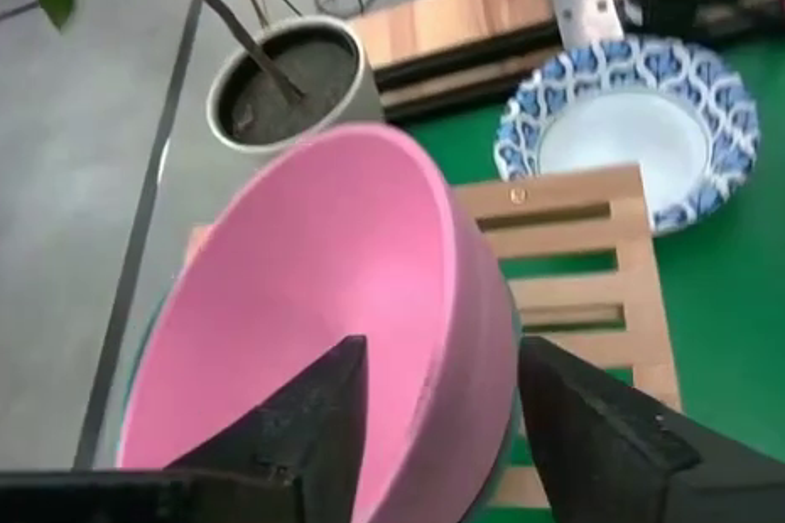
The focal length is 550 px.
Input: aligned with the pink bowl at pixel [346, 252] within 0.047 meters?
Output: yes
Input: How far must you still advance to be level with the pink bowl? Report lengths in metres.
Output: around 0.120 meters
